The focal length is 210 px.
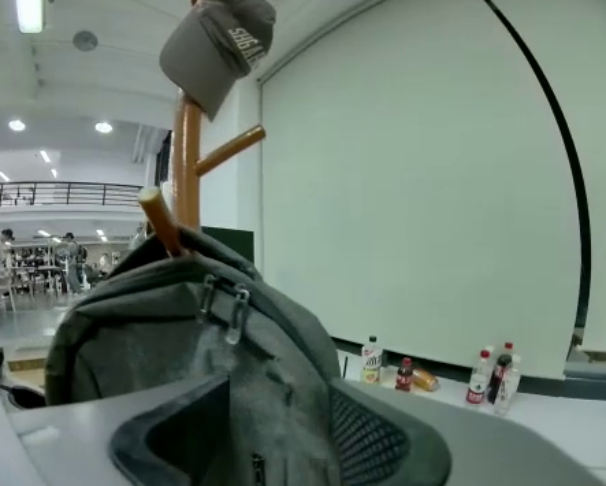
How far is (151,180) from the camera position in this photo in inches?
181.40

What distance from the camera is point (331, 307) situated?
111.2 cm

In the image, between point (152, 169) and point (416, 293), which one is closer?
point (416, 293)

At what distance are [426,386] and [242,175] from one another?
5.337 ft

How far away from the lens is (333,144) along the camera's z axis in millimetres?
1172

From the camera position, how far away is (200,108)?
0.733 feet

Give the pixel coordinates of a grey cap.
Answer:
[223, 43]

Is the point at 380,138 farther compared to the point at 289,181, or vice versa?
the point at 289,181

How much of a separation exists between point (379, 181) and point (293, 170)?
59.4 centimetres

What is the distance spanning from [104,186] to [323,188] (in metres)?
6.646

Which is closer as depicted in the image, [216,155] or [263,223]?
[216,155]

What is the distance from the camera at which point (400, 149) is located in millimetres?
926

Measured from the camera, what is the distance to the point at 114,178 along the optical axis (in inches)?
169.69

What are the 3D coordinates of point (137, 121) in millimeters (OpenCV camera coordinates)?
(-1794, -1476, 1801)

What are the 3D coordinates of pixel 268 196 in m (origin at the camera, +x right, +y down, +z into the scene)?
(-0.244, -0.344, 1.503)

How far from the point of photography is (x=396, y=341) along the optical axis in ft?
2.858

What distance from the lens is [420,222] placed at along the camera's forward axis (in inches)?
33.68

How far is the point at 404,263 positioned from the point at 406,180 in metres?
0.373
